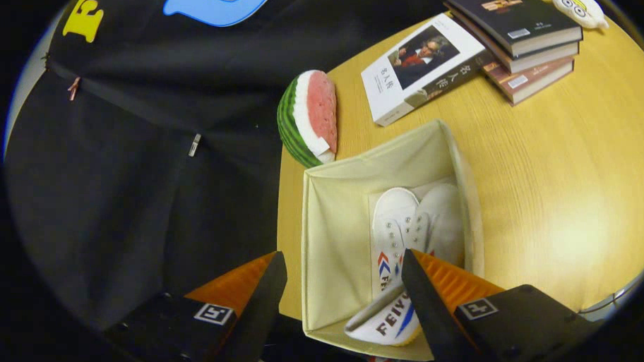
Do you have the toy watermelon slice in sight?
yep

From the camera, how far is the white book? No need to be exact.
351 millimetres

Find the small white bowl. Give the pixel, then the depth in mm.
small white bowl not visible

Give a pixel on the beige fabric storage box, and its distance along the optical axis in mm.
(338,199), 381 millimetres

